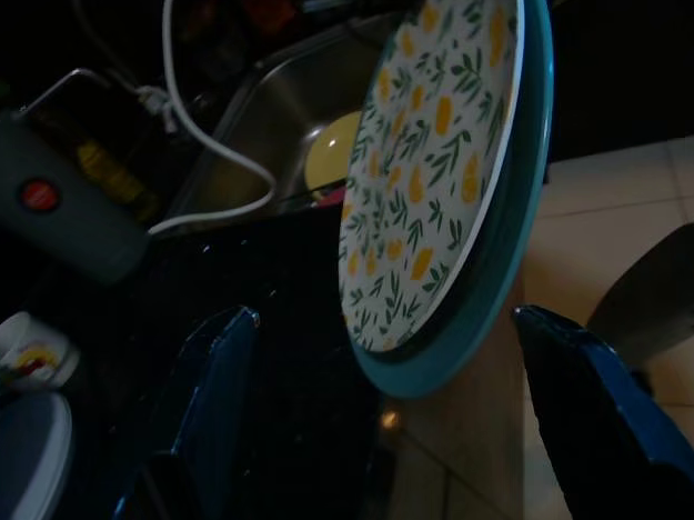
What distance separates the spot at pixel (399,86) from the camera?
The depth is 10.7in.
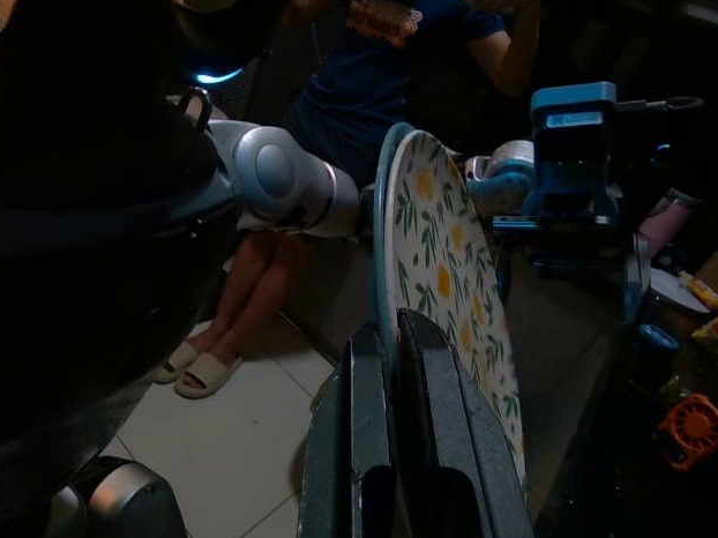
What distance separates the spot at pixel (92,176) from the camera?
The depth is 7.5in.
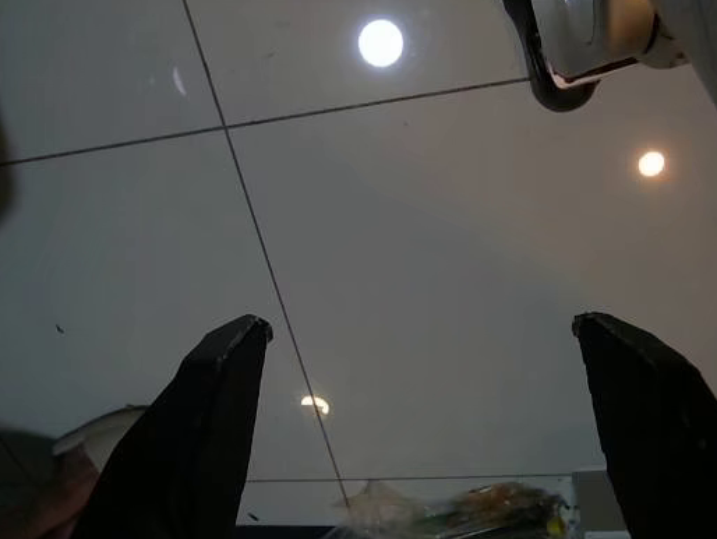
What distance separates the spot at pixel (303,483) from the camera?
The depth is 37.3in.
